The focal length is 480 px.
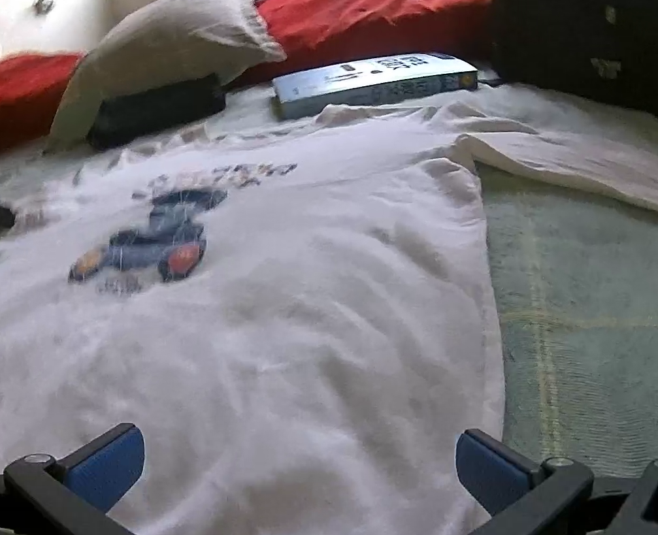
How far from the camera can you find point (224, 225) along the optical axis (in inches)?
12.80

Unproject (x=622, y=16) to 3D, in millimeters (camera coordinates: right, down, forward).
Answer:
(372, -328, 476)

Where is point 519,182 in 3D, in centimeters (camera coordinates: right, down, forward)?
(13.4, -6.2, 32.2)

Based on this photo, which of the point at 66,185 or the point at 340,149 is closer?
the point at 340,149

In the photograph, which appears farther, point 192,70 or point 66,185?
point 192,70

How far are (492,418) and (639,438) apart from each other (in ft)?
0.20

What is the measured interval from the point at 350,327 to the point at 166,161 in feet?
1.17

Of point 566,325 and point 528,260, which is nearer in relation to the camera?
point 566,325

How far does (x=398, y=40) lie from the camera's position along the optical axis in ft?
2.54

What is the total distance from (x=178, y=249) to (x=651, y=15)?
60.7 centimetres

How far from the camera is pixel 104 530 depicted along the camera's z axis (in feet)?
0.20

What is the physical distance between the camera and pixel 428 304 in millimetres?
223

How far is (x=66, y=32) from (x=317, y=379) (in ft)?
8.28

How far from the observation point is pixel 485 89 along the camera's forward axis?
0.58m

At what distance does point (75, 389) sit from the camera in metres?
0.21

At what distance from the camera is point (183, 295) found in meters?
0.26

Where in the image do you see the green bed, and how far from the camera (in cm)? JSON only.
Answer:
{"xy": [645, 326], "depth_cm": 19.8}

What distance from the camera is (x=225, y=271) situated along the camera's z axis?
27.4cm
